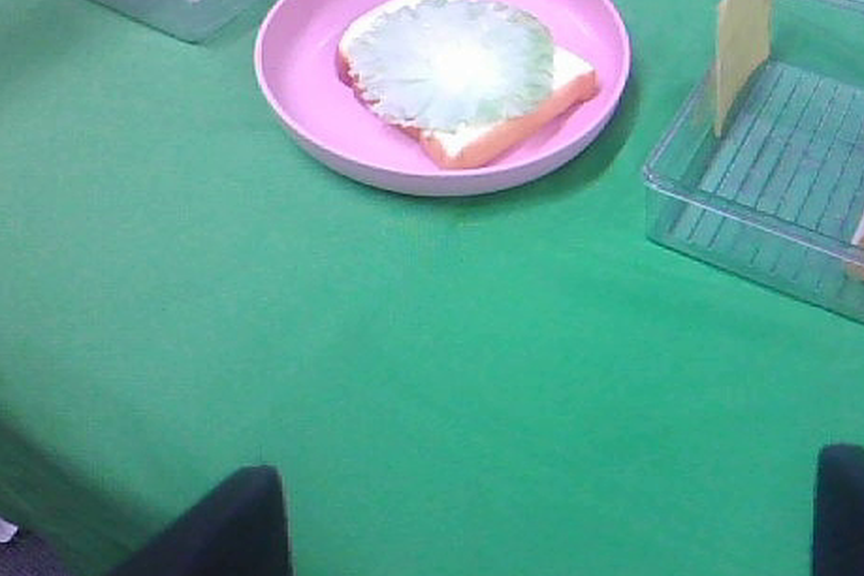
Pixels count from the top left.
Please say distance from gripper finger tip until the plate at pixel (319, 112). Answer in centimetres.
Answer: approximately 42.7 cm
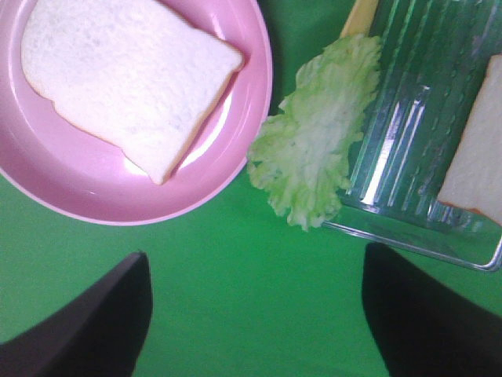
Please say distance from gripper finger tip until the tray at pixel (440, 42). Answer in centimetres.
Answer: approximately 23.7 cm
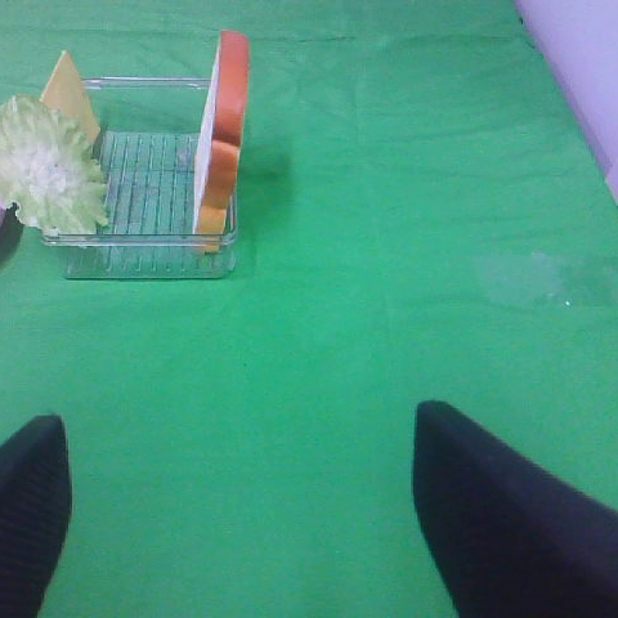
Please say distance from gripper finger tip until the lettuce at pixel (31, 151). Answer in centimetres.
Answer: approximately 37.4 cm
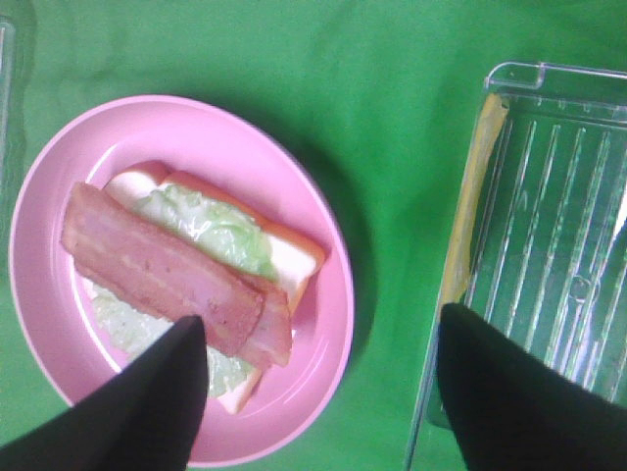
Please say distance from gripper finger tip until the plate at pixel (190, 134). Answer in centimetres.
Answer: approximately 18.8 cm
